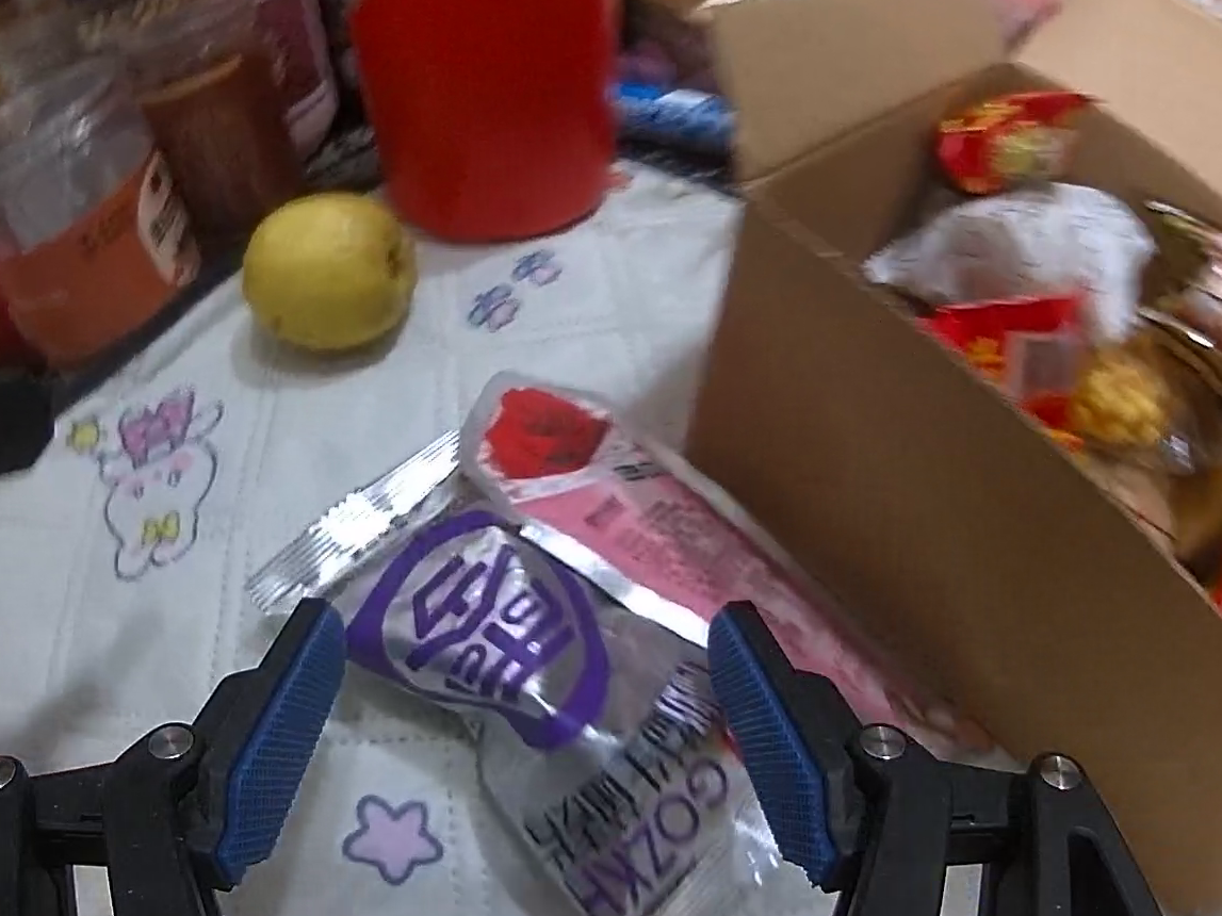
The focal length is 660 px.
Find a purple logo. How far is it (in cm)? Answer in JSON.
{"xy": [460, 630], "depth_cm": 11.9}
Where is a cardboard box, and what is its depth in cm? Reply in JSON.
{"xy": [975, 549], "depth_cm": 10.4}
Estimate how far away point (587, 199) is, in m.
0.251
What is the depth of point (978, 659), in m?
0.116
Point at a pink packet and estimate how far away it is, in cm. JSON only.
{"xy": [596, 495], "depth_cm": 15.3}
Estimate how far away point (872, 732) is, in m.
0.074
